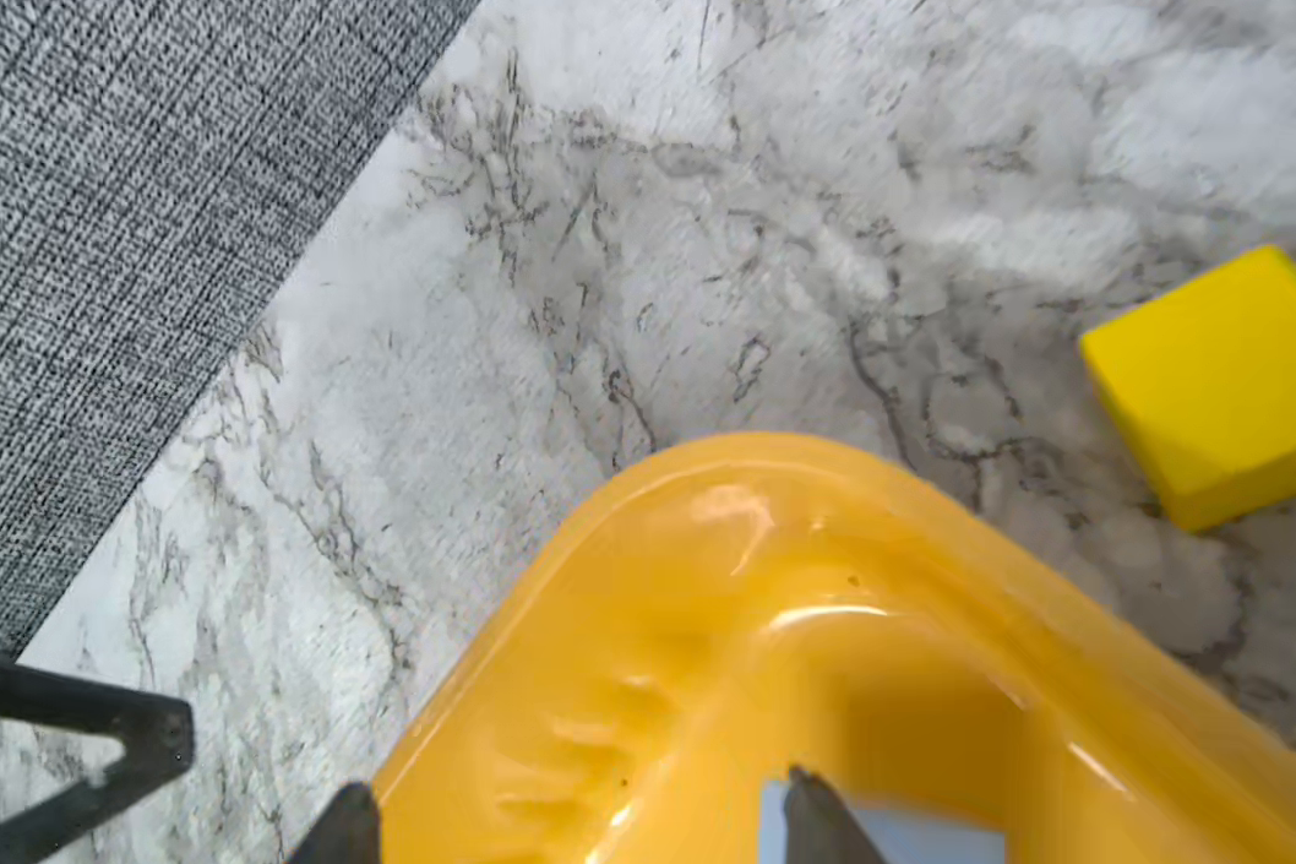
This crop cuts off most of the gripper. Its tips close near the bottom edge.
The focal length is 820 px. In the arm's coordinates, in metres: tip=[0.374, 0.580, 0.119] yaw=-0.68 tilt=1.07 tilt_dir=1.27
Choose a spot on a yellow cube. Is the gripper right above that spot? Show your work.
Yellow cube: at (1239, 384)
Where the gripper would land: (862, 838)
Error right in the picture ≈ 0.080 m
Error up in the picture ≈ 0.060 m
Picture right, in the arm's axes = (cos(yaw), sin(yaw)) = (cos(-0.68), sin(-0.68)) = (0.778, -0.629)
Picture up, in the arm's axes = (-sin(yaw), cos(yaw)) = (0.629, 0.778)
Move = error right * picture right + error up * picture up = 0.080 * (0.778, -0.629) + 0.060 * (0.629, 0.778) = (0.100, -0.004) m
Target = tip + move = (0.374, 0.580) + (0.100, -0.004) = (0.474, 0.576) m
Length of the move = sqrt(0.100^2 + (-0.004)^2) = 0.100 m
Lined up (within 0.02 m)? 0.100 >= 0.02, so no
